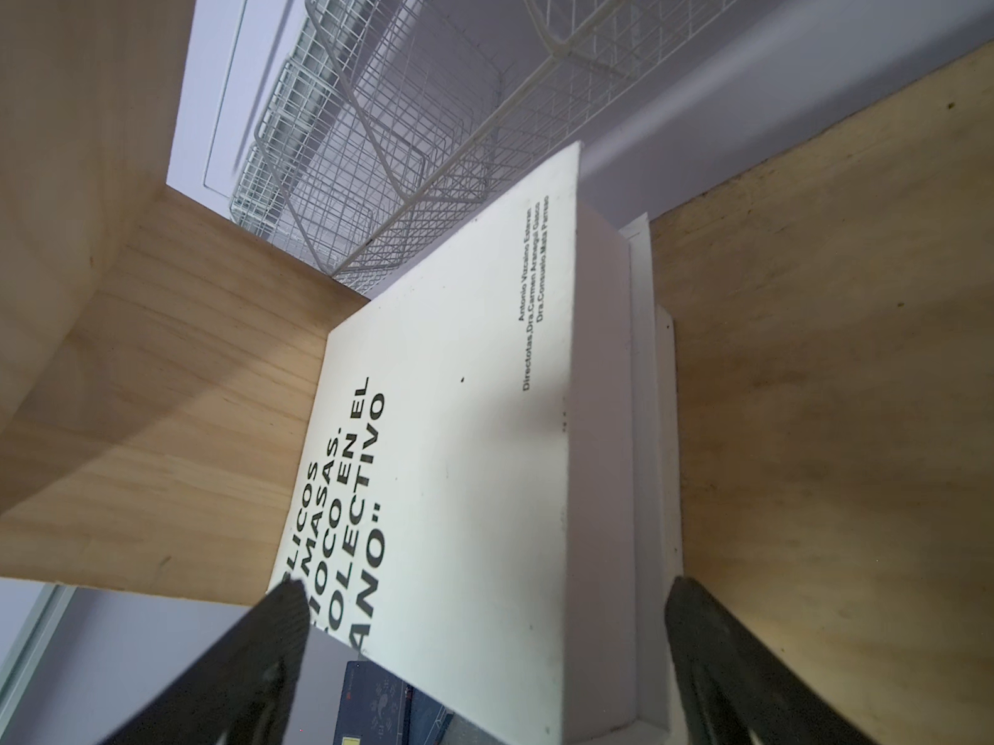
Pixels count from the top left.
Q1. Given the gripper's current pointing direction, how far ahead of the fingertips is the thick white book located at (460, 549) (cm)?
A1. 3.5 cm

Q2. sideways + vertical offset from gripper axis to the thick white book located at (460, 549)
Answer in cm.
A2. 0.7 cm to the left and 2.5 cm down

